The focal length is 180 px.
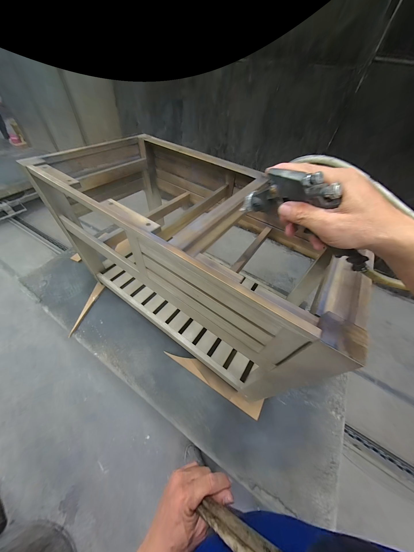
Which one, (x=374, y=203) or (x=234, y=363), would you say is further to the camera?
(x=234, y=363)

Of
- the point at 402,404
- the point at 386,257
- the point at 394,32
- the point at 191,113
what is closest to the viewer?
the point at 386,257

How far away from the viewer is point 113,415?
3.623 ft

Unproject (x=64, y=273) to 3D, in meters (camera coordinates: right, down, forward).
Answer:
(-1.024, -0.018, 1.273)

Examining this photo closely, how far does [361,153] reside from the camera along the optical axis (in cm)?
138.7

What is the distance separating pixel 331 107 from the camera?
1.253 m

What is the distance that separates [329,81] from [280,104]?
0.306m

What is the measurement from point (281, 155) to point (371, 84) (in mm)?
612

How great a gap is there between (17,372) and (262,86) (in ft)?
8.694

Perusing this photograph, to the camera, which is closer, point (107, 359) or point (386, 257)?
point (386, 257)

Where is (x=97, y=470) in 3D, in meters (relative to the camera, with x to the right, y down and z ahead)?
(-0.593, 1.055, 0.958)

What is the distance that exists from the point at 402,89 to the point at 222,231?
159.8 cm

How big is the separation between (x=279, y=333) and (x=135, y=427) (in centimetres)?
123.7

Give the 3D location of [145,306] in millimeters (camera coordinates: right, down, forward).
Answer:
(-358, 177, 1031)

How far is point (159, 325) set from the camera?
0.980 metres

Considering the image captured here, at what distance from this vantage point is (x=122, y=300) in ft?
3.680

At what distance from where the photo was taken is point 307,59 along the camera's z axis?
1.143 metres

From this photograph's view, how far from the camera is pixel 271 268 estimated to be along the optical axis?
1.954 metres

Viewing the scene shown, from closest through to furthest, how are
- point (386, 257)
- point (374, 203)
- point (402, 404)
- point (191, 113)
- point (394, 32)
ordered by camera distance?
point (374, 203), point (386, 257), point (394, 32), point (402, 404), point (191, 113)

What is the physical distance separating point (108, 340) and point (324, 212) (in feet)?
3.755

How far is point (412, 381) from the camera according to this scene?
1.309 m

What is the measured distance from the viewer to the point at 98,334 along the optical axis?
40.15 inches

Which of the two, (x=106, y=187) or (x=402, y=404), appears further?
(x=402, y=404)
